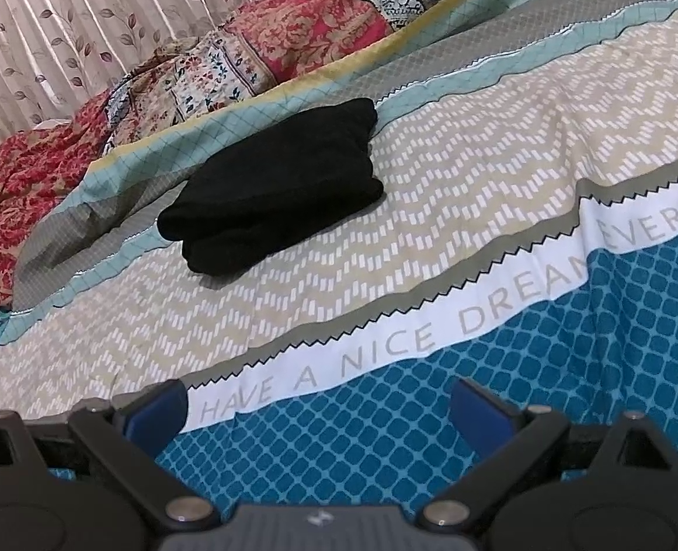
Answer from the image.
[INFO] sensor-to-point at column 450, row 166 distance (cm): 35.3
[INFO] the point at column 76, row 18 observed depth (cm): 104.9
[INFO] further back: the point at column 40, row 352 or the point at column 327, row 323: point at column 40, row 352
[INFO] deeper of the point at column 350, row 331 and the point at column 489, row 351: point at column 350, row 331
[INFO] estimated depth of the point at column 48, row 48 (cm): 108.1
